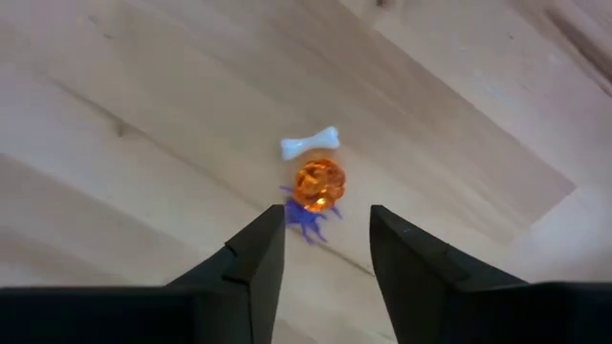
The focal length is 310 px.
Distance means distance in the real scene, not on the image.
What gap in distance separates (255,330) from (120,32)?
0.117 metres

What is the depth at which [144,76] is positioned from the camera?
0.407 ft

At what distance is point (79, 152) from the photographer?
0.458ft

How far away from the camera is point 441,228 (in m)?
0.151

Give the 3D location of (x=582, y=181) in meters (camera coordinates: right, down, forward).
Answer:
(0.126, 0.005, 0.137)

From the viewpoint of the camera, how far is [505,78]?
0.120 m

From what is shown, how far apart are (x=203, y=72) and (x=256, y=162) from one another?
0.043 metres

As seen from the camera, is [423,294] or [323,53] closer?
[423,294]

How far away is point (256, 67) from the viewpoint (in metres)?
0.121

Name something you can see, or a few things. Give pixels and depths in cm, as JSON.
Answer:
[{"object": "purple spider", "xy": [306, 219], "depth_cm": 15.0}, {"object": "orange trinket", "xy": [318, 183], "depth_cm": 13.2}, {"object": "white bone", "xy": [310, 143], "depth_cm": 13.2}]

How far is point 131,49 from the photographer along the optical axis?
12.0 cm

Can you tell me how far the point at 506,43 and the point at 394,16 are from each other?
0.044 m

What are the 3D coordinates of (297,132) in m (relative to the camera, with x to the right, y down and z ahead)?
(-0.002, -0.016, 0.132)

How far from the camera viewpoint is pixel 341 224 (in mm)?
152

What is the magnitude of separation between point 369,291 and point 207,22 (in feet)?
0.501

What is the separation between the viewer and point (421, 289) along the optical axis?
0.232 ft

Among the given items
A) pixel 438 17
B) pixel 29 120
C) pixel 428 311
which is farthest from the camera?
pixel 29 120
